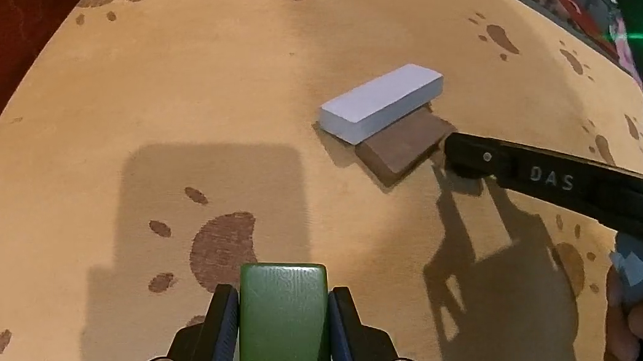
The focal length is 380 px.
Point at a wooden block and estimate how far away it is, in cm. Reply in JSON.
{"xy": [400, 146], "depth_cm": 21.1}
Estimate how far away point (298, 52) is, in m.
0.246
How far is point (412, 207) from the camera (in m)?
0.211
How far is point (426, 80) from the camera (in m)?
0.225
